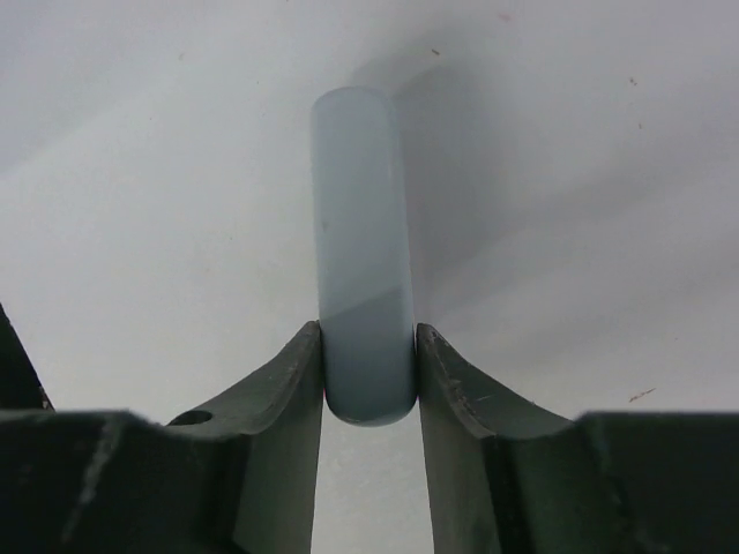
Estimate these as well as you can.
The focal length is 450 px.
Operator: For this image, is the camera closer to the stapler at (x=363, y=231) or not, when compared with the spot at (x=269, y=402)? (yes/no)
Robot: No.
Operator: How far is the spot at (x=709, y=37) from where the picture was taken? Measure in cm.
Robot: Approximately 15.7 centimetres.
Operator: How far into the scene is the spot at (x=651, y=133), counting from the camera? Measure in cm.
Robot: Approximately 16.2 centimetres.
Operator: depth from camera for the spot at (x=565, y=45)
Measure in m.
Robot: Approximately 0.162 metres.
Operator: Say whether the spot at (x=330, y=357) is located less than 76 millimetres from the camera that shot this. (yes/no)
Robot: No.
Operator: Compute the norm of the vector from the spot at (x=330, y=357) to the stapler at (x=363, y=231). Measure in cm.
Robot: Approximately 3.9 centimetres.
